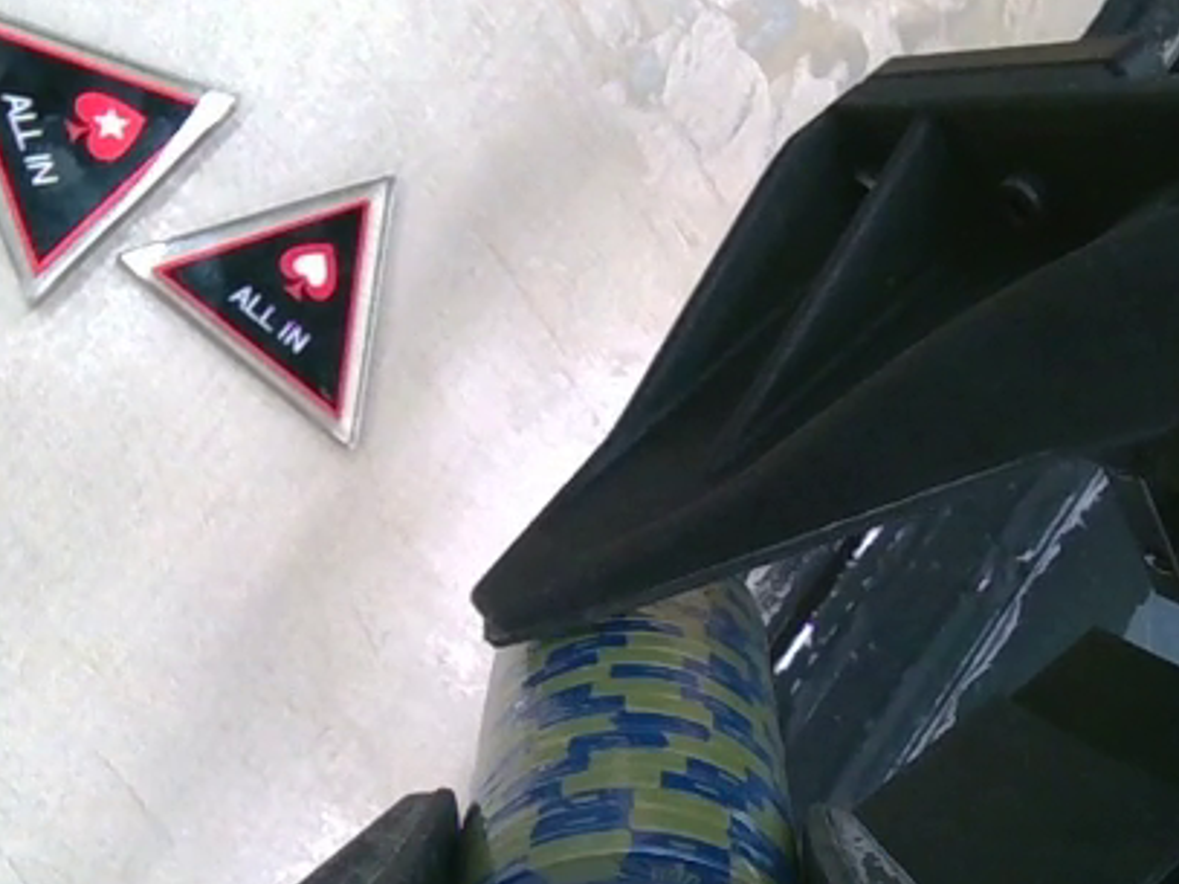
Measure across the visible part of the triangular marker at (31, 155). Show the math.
Real size ≈ 4.7 cm
Opposite edges: (3, 236), (71, 44)
Size in the image = √((71 - 3)² + (236 - 44)²) = 204 px
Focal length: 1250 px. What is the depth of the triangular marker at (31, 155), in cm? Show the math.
Distance = focal length × real size / size in the image = 1250 × 4.7 / 204 = 28.8 cm
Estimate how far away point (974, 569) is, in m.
0.428
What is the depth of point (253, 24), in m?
0.307
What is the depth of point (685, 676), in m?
0.150
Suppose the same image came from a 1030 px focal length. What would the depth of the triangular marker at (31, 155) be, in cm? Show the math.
Distance = focal length × real size / size in the image = 1030 × 4.7 / 204 = 23.7 cm
